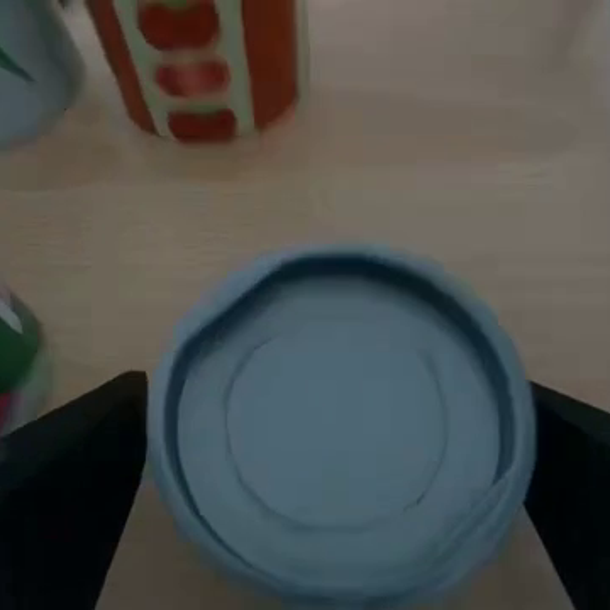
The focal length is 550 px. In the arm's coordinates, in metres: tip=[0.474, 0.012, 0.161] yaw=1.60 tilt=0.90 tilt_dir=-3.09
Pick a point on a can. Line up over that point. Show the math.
Can: pixel (336, 421)
Spot straight below the gripper: (335, 405)
Error right in the picture ≈ -0.001 m
Error up in the picture ≈ -0.008 m
Picture right, in the arm's axes = (cos(yaw), sin(yaw)) = (cos(1.60), sin(1.60)) = (-0.029, 1.000)
Picture up, in the arm's axes = (-sin(yaw), cos(yaw)) = (-1.000, -0.029)
Move = error right × picture right + error up × picture up = -0.001 × (-0.029, 1.000) + (-0.008) × (-1.000, -0.029) = (0.008, -0.001) m
Target = tip + move = (0.474, 0.012) + (0.008, -0.001) = (0.482, 0.011) m
Length of the move = √(0.008² + (-0.001)²) = 0.008 m
Lined up before the move (within 0.02 m)? 0.008 < 0.02, so yes
